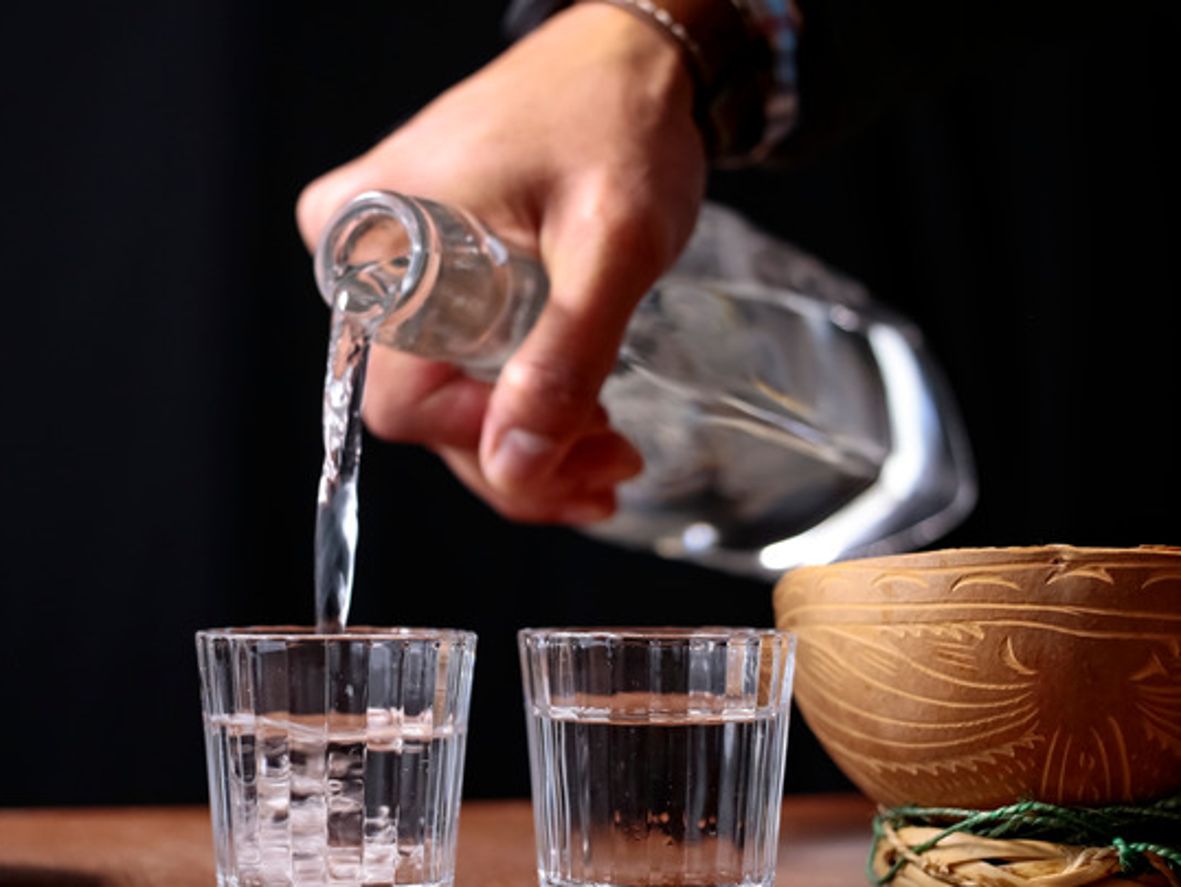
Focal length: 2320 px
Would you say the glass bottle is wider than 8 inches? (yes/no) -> no
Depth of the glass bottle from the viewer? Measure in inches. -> 20.0
